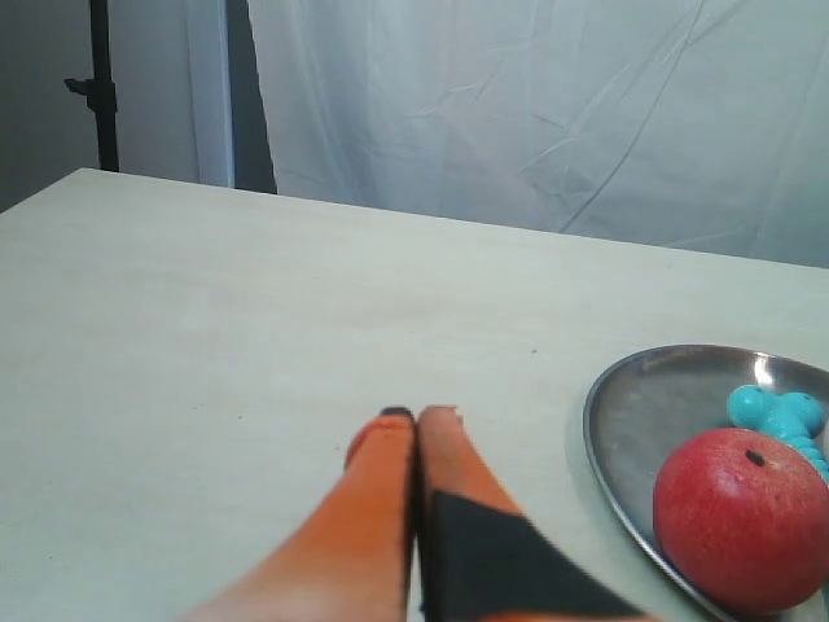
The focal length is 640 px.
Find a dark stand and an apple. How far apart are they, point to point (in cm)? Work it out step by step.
Dark stand: pixel (102, 91), depth: about 74.2 cm
Apple: pixel (741, 520), depth: about 28.0 cm
Gap in the image plane: about 59.4 cm
Depth gap = 74.2 - 28.0 = 46.2 cm
Distance = sqrt(gap in the image plane^2 + depth gap^2) = sqrt(59.4^2 + 46.2^2) = 75.3 cm
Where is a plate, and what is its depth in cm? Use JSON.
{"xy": [635, 415], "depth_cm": 42.4}
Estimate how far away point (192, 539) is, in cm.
31.2
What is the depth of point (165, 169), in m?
1.06
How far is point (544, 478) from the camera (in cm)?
37.0
